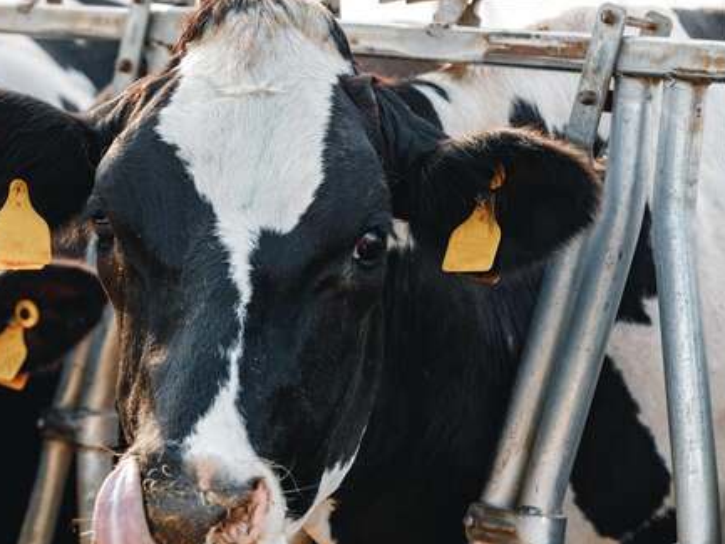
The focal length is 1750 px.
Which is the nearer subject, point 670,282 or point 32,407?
point 670,282

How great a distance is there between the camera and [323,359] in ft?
10.1

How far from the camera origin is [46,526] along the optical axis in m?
4.32

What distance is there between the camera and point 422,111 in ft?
12.6

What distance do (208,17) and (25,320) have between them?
1141 mm

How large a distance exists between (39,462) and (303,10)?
1.64 m

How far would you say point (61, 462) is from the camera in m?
4.31

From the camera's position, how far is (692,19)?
185 inches

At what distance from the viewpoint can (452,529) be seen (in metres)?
3.72

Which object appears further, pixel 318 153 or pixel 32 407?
pixel 32 407

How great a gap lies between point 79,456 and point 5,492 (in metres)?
0.46

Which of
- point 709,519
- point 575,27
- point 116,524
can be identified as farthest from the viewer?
point 575,27

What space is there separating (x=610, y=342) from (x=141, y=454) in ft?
4.56

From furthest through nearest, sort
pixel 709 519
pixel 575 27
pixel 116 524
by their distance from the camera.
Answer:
pixel 575 27 → pixel 709 519 → pixel 116 524

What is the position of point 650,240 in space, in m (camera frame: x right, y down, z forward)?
(0.64, -0.07, 3.87)

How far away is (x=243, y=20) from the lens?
339cm

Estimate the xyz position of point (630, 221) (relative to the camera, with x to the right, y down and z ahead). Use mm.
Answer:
(539, -101, 3519)

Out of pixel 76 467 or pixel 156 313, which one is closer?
pixel 156 313

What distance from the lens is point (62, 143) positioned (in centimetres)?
347

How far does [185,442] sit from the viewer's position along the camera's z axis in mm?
2762

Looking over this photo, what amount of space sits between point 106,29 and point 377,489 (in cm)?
146

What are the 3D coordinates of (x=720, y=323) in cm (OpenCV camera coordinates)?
(80, 12, 392)

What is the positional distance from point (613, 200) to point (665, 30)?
1.72ft
